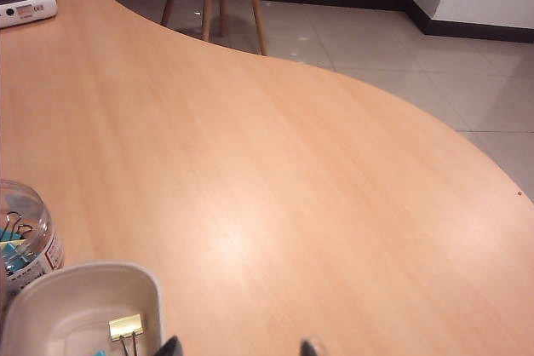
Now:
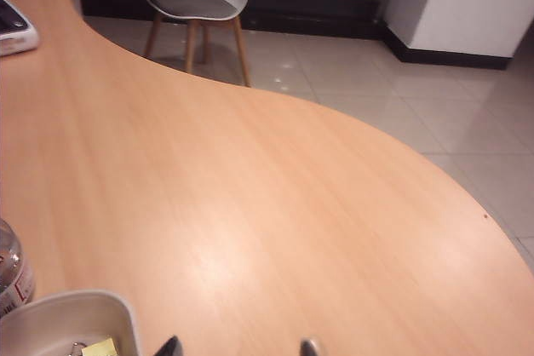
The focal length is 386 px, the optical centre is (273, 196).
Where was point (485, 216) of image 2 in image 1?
[519, 194]
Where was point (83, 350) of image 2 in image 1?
[111, 322]
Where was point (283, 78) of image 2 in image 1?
[300, 52]
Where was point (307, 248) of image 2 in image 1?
[334, 222]
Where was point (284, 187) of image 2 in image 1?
[309, 160]
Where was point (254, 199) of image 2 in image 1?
[279, 172]
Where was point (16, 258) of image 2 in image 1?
[46, 228]
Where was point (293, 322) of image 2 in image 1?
[322, 297]
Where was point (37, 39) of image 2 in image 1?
[56, 6]
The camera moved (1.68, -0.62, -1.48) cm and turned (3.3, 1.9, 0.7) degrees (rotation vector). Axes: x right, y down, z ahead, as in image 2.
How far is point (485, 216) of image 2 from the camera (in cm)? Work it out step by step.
Same point in image 1: (519, 194)
Lens distortion: small
With the camera's turn undone = (519, 194) rotated by (-3.3, -1.9, -0.7) degrees = (502, 213)
Shift in x = 502 − 485 = 17 px
Pixels from centre = 502 − 273 = 229 px
Depth = (focal length × move right − pixels from centre × move ahead) ÷ shift = (386 × 1.68 − 229 × (-1.48)) ÷ 17 = (648.48 − (-338.92)) ÷ 17 = 987.4 ÷ 17 = 58.1 cm
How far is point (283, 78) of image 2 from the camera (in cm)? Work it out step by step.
Same point in image 1: (300, 52)
Lens distortion: small
With the camera's turn undone = (300, 52) rotated by (-3.3, -1.9, -0.7) degrees = (285, 77)
Shift in x = 285 − 283 = 2 px, too small to triangulate
Depth by eye ≈ 253.9 cm
